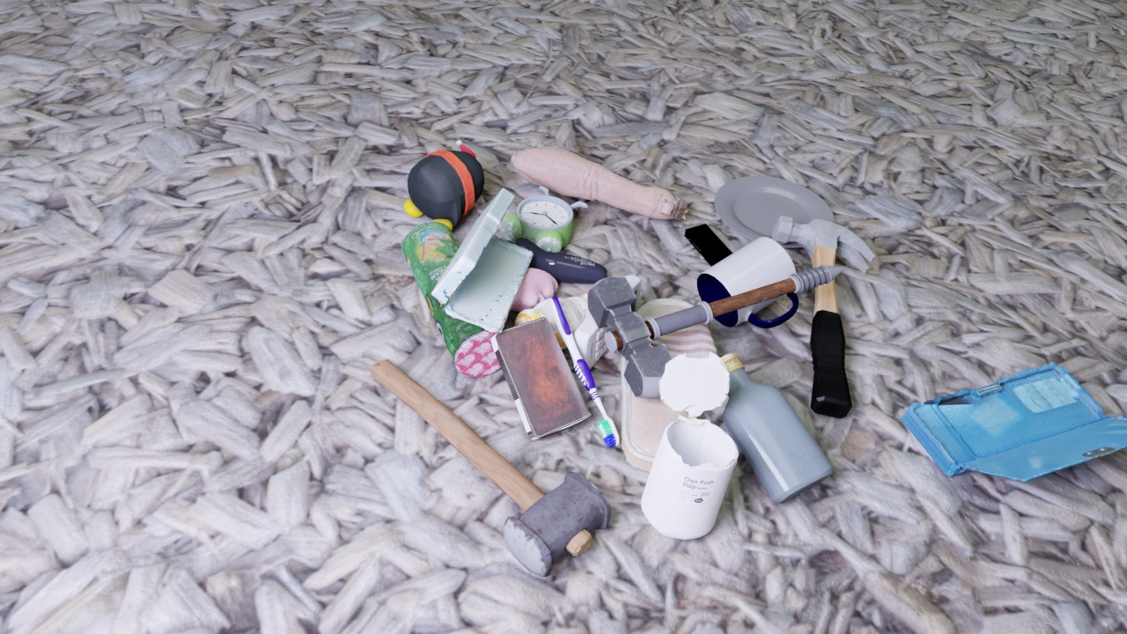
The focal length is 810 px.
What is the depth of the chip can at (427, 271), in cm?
98.4
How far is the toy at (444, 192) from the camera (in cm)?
112.8
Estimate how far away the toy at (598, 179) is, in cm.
119.1
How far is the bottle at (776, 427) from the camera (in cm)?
86.3
